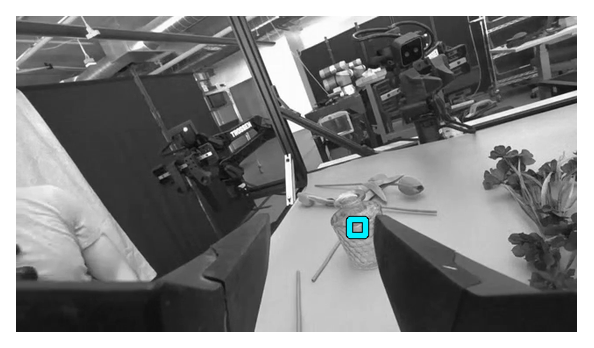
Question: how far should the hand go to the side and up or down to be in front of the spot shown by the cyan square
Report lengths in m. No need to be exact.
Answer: Right by 0.07 meters / down by 0.13 meters.

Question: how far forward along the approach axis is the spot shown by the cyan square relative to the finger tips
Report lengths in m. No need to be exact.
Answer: Approx. 0.22 meters.

